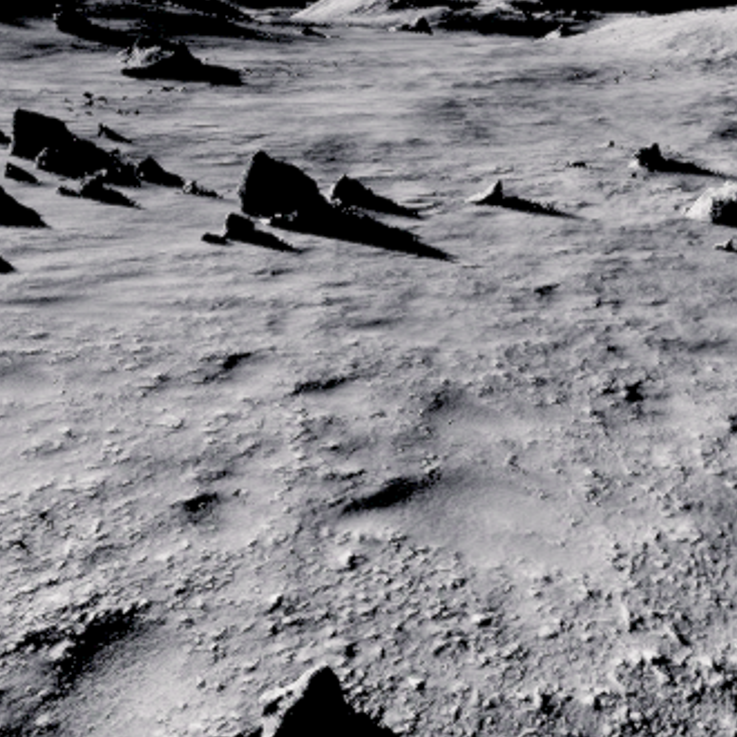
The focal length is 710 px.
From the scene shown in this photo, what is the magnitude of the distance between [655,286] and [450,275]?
340cm

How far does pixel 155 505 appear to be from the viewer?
15.0ft

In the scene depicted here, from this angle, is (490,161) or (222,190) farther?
(490,161)

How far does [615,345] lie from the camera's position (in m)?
8.91

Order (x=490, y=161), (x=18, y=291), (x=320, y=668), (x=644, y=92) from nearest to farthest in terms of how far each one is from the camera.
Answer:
(x=320, y=668), (x=18, y=291), (x=490, y=161), (x=644, y=92)

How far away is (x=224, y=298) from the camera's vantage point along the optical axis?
947 centimetres

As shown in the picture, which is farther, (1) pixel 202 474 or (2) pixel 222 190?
(2) pixel 222 190

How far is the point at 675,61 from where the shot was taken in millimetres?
69063

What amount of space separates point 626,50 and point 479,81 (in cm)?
3615

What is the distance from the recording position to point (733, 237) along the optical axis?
15948mm

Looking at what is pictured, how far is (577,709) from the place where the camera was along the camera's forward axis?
10.9 ft

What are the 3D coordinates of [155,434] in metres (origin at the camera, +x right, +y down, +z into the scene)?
(-1.67, 0.52, 5.54)

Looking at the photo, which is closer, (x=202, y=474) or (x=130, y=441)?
(x=202, y=474)

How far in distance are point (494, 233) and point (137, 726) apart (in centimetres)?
1362

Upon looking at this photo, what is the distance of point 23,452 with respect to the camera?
511 cm

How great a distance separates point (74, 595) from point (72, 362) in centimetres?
365

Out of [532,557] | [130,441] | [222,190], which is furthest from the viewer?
[222,190]

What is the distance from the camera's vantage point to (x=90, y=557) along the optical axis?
3.99 m

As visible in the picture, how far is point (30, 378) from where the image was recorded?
21.0 feet

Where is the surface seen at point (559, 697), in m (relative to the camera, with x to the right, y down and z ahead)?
(0.90, 1.56, 3.36)

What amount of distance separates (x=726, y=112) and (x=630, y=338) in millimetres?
36880

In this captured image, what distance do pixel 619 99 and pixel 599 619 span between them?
46.5 m

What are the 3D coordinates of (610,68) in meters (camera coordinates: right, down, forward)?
(22.03, -27.36, 66.24)
